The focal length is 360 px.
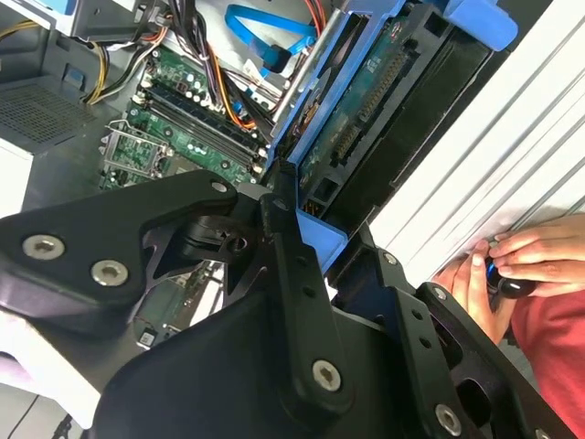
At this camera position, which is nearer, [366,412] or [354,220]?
[366,412]

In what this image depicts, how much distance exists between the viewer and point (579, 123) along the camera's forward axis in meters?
0.40

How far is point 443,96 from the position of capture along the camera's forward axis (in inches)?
4.22

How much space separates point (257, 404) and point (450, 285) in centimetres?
47.3

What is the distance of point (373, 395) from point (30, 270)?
0.07m

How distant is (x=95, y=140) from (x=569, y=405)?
30.36 inches

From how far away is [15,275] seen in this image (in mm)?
59

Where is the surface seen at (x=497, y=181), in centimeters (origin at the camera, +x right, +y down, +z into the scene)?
(25.1, -4.3, 43.7)

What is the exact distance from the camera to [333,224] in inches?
5.41

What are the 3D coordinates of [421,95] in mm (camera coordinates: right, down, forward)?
(39, -37, 108)

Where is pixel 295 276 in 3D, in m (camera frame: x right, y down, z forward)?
(0.001, 0.014, 0.086)

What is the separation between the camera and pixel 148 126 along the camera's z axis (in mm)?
423

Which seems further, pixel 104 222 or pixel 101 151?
pixel 101 151

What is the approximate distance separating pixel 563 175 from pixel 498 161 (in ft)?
0.27

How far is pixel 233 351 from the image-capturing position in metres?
0.07

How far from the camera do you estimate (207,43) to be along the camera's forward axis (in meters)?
0.33

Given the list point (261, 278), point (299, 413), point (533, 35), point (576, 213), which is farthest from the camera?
point (576, 213)

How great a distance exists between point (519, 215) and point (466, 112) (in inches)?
6.21

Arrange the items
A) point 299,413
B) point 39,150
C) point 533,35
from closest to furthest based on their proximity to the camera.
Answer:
point 299,413
point 39,150
point 533,35

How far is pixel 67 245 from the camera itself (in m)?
0.07

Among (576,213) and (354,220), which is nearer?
(354,220)

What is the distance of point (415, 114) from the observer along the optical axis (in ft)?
0.37

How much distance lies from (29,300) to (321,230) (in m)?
0.09
